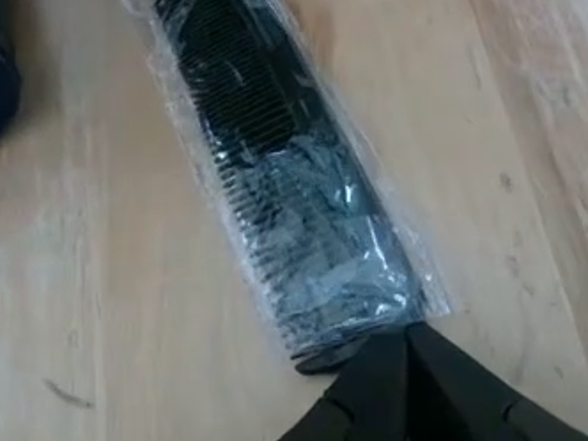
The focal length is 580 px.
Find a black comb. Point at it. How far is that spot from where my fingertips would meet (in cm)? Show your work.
Where the fingertips would meet: at (399, 343), depth ≈ 11.0 cm
Black comb: at (328, 261), depth ≈ 11.4 cm
Ahead = object depth - fingertip depth = 11.4 - 11.0 = 0.4 cm
Right of the fingertips ≈ -1.4 cm
Down from the fingertips ≈ -1.6 cm
Distance = sqrt(ahead^2 + right^2 + down^2) = sqrt(0.4^2 + (-1.4)^2 + (-1.6)^2) = 2.2 cm
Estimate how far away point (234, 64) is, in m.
0.133
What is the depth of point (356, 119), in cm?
13.0
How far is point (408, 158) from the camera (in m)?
0.124
